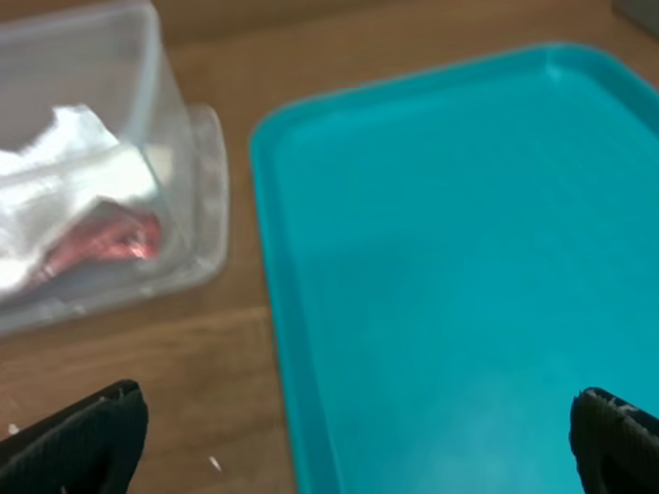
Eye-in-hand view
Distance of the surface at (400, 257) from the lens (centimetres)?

Around 27.2 cm.

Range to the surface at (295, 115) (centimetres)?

About 36.6 cm from the camera.

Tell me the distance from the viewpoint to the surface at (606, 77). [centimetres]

34.2 cm or so.

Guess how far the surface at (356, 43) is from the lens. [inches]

17.9 in.

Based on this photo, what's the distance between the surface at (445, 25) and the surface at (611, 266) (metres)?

I get 0.320 m.

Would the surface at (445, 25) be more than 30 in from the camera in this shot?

no

